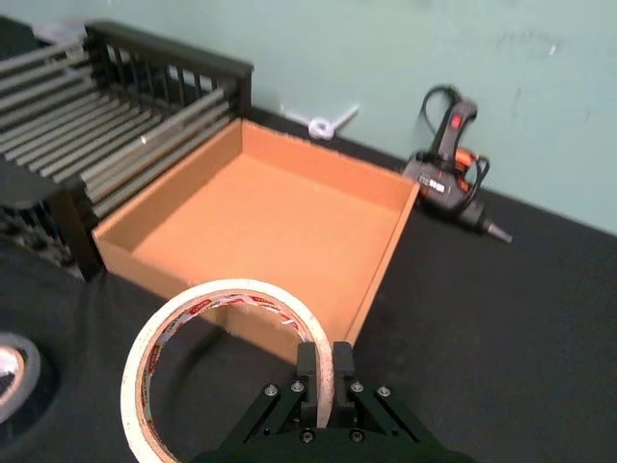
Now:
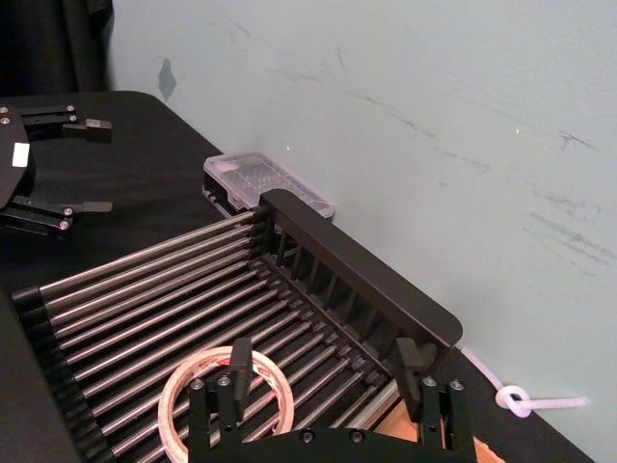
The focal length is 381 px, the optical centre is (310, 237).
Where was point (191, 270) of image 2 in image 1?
[45, 98]
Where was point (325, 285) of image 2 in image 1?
[162, 84]
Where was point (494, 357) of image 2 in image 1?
[305, 107]
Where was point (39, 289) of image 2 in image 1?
out of view
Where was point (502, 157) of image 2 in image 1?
out of view
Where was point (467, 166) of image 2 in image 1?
out of view
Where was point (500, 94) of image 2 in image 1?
out of view
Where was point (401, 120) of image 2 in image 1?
out of view
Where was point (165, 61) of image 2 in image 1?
out of view
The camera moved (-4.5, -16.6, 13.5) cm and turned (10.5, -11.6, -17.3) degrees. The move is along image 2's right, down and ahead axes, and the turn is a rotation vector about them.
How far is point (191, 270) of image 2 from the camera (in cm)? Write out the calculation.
In image 1: (45, 98)
Lens distortion: small
Without the rotation = (45, 98) rotated by (-10.5, 11.6, 17.3) degrees = (191, 131)
Parallax in y = 131 - 270 = -139 px
Pixels from centre = 131 - 237 = -106 px
Depth = (focal length * move down - pixels from centre * move ahead) / parallax = (381 * (-16.6) - (-106) * 13.5) / (-139) = (-6324.6 - (-1431)) / (-139) = -4893.6 / (-139) = 35.2 cm
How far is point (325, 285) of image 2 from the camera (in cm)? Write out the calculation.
In image 1: (162, 84)
Lens distortion: small
Without the rotation = (162, 84) rotated by (-10.5, 11.6, 17.3) degrees = (287, 142)
Parallax in y = 142 - 285 = -143 px
Pixels from centre = 142 - 237 = -95 px
Depth = (focal length * move down - pixels from centre * move ahead) / parallax = (381 * (-16.6) - (-95) * 13.5) / (-143) = (-6324.6 - (-1282.5)) / (-143) = -5042.1 / (-143) = 35.3 cm
